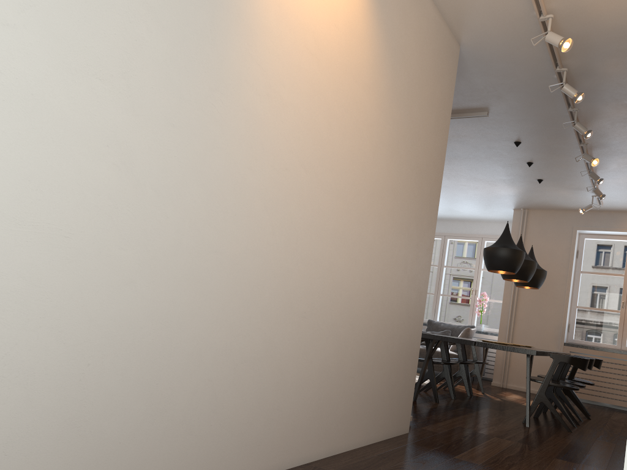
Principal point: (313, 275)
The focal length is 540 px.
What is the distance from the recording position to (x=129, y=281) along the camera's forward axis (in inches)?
65.0

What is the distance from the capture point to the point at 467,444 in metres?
3.64

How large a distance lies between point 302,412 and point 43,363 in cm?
136

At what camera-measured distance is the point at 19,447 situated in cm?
141

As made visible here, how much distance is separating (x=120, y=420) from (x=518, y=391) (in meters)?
7.34

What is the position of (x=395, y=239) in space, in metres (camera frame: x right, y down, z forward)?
(0.49, -0.22, 3.27)

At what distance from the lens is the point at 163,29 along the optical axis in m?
1.68

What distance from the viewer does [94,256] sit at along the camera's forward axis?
60.7 inches

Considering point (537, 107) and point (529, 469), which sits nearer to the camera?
point (529, 469)

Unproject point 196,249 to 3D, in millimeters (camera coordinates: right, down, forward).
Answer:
(-405, -89, 1881)

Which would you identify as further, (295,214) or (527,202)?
(527,202)

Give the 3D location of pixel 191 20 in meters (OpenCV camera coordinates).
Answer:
(-0.40, -0.83, 1.77)

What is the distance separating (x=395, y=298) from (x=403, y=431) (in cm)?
97

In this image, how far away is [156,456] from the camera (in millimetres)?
1809

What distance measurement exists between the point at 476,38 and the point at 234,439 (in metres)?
3.19

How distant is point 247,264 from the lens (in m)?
2.12

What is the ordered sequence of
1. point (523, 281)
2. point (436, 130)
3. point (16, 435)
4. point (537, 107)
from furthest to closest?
point (523, 281) → point (537, 107) → point (436, 130) → point (16, 435)

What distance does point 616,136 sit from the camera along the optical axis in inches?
202

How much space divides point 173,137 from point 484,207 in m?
7.75

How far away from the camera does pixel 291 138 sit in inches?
90.0

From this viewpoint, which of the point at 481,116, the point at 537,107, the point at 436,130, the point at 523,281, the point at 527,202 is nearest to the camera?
the point at 436,130

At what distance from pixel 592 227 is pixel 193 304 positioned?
7568 millimetres
